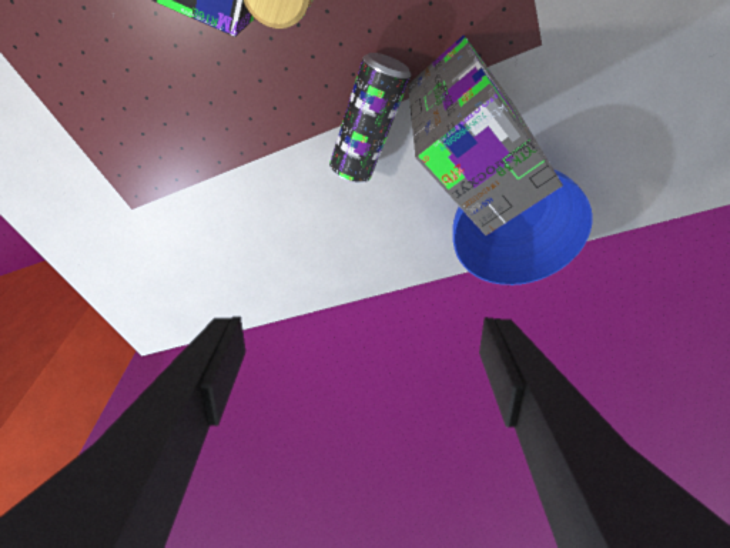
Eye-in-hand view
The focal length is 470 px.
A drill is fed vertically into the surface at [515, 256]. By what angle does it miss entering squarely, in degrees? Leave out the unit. 51
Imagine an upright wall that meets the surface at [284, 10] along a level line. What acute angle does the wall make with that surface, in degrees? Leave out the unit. 90
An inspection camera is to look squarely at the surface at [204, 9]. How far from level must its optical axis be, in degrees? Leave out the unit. 90
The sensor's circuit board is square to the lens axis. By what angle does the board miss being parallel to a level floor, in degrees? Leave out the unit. 39
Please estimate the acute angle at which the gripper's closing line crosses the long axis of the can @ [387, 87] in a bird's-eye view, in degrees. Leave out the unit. 71
